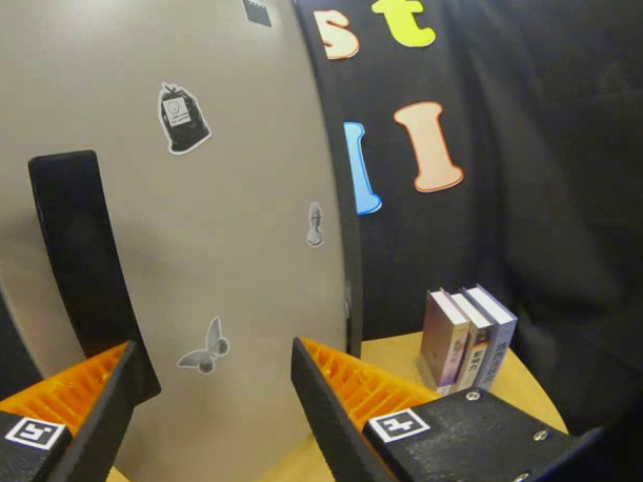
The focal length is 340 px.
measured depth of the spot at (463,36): 36.4 inches
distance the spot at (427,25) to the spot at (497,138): 19.1 inches
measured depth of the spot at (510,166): 36.9 inches
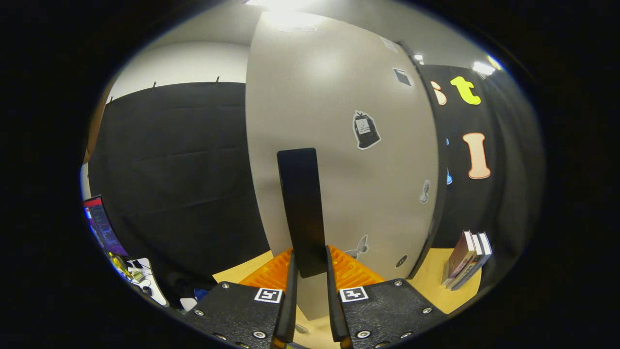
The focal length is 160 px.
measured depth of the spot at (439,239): 27.7 inches
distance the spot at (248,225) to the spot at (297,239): 43.8 inches
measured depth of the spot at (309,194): 4.4 inches
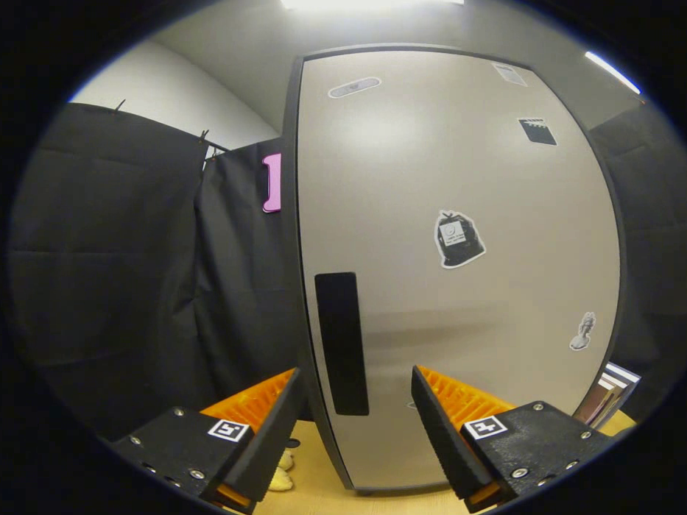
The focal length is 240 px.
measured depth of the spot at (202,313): 35.4 inches
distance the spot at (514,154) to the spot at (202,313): 44.9 inches
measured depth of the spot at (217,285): 39.4 inches
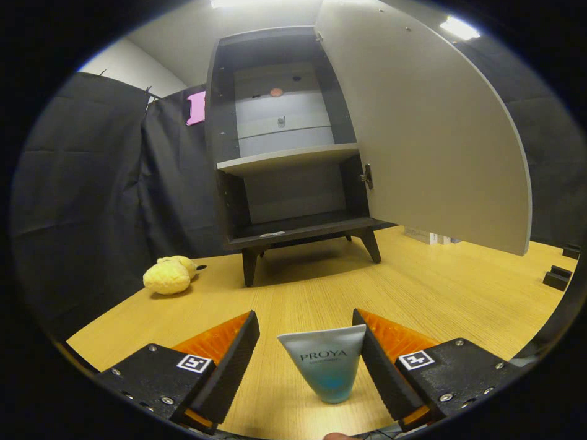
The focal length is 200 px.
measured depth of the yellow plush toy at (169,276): 16.5 inches
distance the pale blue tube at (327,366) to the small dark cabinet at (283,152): 16.3 inches
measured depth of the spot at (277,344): 9.0 inches
